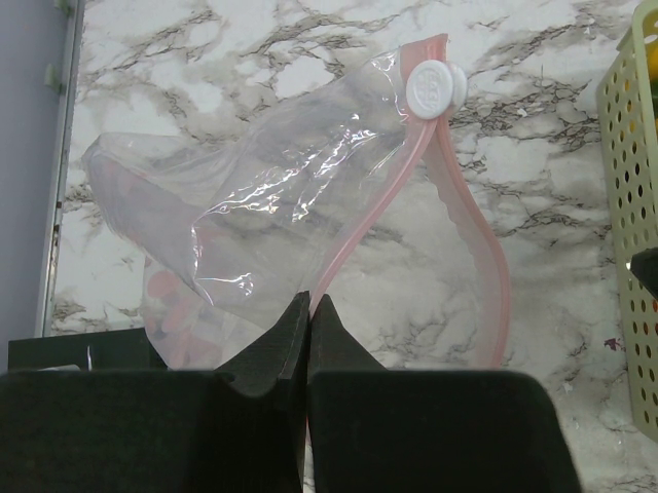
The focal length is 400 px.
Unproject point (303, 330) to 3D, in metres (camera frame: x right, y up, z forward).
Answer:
(-0.008, -0.021, 0.106)

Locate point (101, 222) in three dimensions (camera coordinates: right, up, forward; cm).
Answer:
(-24.1, 3.0, 41.7)

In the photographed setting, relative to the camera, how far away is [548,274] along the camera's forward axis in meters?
0.32

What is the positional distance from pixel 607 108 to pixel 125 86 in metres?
0.46

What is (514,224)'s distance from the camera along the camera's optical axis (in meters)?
0.33

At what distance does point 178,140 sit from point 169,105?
0.146 feet

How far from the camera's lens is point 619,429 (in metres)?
0.29

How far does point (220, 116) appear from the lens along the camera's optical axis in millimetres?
401

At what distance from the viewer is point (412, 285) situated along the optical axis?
1.109ft

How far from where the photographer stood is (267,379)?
0.241 feet

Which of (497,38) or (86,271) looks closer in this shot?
(497,38)

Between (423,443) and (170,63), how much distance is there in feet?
1.59

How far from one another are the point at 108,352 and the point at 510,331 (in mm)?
348

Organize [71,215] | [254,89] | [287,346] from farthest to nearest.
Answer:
[71,215]
[254,89]
[287,346]

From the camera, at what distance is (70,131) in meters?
0.45

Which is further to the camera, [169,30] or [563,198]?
[169,30]

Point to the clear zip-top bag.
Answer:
(258,196)

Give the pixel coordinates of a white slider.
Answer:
(434, 86)

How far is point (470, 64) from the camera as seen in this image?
352 millimetres
